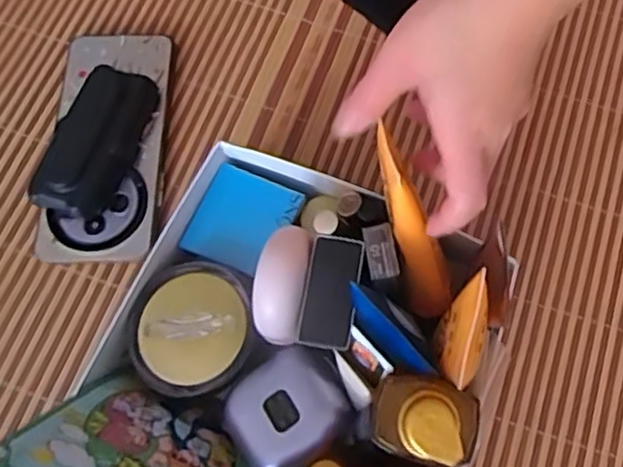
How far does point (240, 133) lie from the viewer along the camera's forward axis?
49.2 centimetres

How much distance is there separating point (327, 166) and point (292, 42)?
109 millimetres

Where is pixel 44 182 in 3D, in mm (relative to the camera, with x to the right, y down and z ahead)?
(-176, -39, 468)

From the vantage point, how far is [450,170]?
304 mm

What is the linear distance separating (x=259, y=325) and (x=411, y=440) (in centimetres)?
11.9

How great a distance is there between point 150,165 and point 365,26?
193 mm

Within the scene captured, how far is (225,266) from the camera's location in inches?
16.87

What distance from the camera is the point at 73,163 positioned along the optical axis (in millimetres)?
467

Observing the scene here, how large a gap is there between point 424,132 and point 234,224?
0.145 metres

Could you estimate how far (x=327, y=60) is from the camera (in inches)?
19.53

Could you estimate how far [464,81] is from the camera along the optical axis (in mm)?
278

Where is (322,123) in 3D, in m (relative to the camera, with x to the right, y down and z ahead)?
(0.009, -0.086, 0.490)

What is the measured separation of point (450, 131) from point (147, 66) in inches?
11.46

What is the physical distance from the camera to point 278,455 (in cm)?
38.5

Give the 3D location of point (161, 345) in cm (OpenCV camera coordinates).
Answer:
(-8.3, 6.0, 40.8)

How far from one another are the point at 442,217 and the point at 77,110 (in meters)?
0.291

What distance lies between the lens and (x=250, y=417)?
1.283ft

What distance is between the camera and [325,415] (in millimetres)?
388

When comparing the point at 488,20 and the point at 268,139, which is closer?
the point at 488,20
